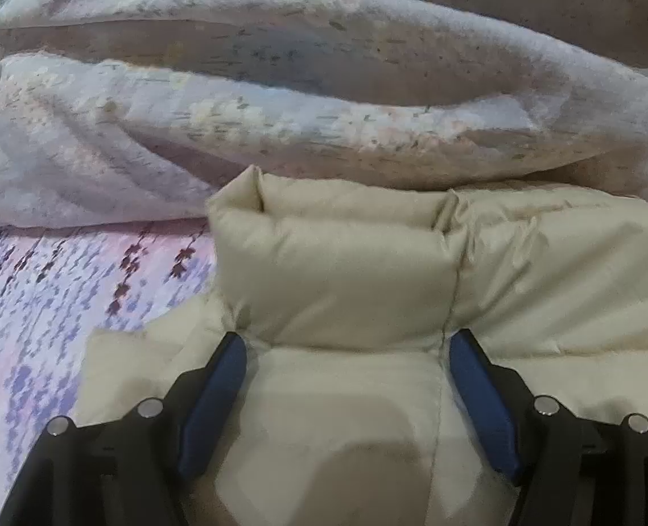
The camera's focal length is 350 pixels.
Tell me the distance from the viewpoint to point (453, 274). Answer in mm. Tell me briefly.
Around 102 mm.
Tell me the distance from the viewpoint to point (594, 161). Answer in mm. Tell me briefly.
Around 115 mm.
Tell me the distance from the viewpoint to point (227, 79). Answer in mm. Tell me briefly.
Around 133 mm.
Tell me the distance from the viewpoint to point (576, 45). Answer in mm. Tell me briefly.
Around 100 mm.
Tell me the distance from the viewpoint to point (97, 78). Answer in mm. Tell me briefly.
Around 133 mm.
